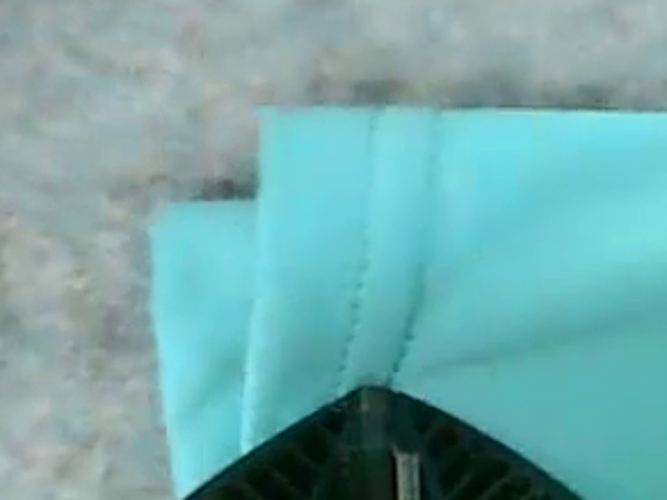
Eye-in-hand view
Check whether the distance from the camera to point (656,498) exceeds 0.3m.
No

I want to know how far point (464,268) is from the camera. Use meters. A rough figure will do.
0.12m

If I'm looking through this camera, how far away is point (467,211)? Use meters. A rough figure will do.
0.12m

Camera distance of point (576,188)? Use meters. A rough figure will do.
0.12m

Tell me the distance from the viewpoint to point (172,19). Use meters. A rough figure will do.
0.13m

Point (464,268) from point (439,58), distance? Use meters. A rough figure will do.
0.03m

